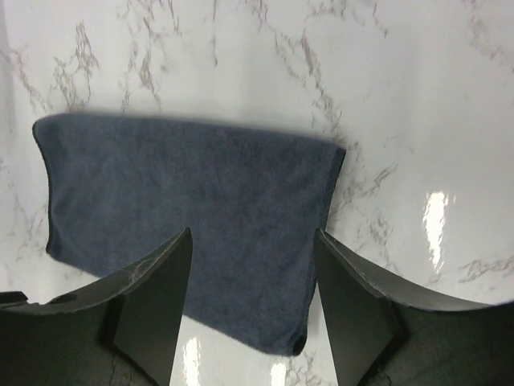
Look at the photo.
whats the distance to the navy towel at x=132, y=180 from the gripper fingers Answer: 18.2cm
